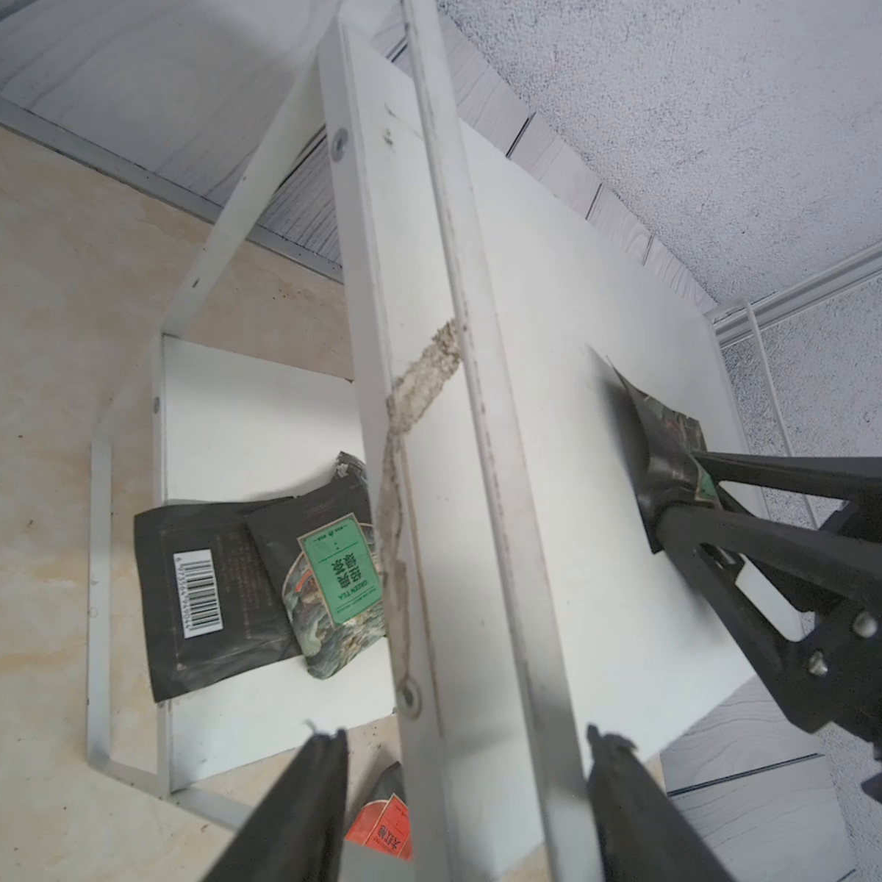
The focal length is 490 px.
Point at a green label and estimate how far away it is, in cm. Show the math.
Pixel: (336, 549)
Edges: (326, 526), (363, 610)
Size in pixels = √((363 − 326)² + (610 − 526)²) = 92 px
Physical size ≈ 4.8 cm
Distance = focal length × physical size ÷ size in pixels = 490 × 4.8 ÷ 92 = 25.6 cm
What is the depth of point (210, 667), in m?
0.22
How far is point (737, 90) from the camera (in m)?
0.45
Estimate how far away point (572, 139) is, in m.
0.48
